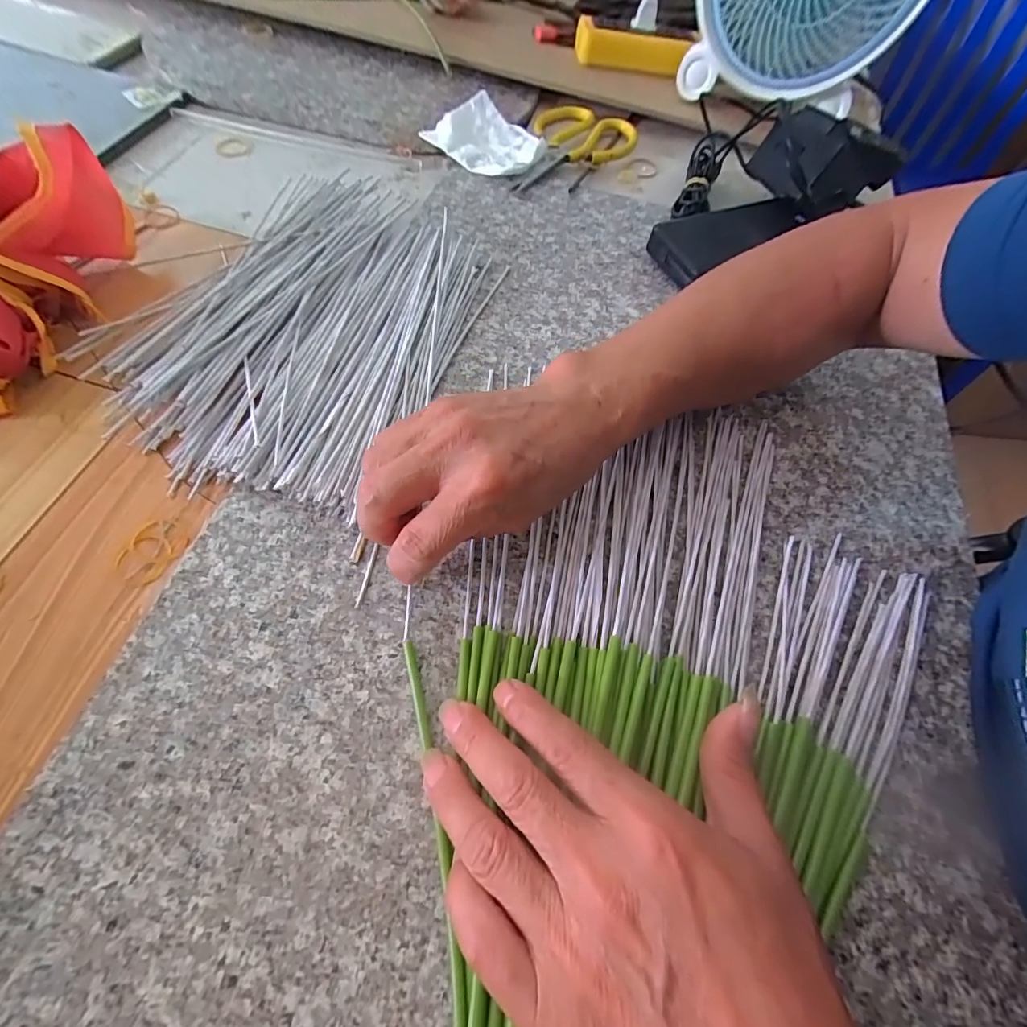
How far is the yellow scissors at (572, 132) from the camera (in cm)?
46.4
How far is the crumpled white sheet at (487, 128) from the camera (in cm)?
45.1
